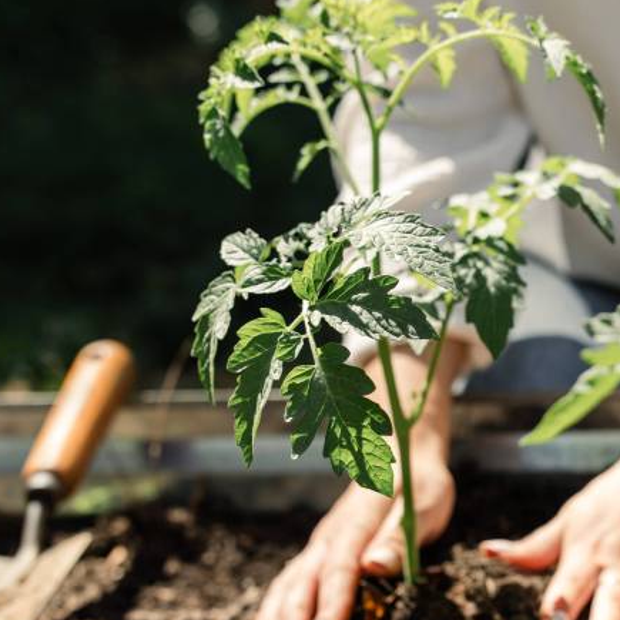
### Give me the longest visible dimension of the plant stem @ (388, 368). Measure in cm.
Approx. 31 cm

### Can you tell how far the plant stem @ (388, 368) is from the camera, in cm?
Approx. 121 cm

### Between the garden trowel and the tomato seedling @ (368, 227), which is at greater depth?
The garden trowel

